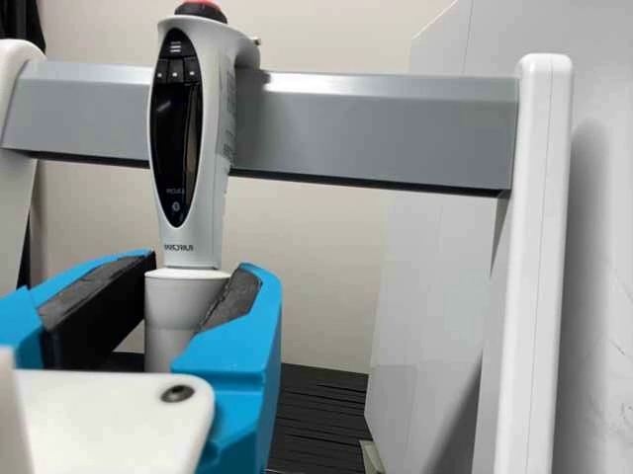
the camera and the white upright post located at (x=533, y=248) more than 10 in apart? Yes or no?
no

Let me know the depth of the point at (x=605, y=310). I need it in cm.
18.3 cm

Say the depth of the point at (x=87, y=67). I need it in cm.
22.3 cm

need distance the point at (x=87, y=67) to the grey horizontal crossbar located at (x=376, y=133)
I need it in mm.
152 mm

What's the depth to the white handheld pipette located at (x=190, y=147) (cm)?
13.4 cm

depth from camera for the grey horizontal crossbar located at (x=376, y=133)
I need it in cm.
19.2 cm

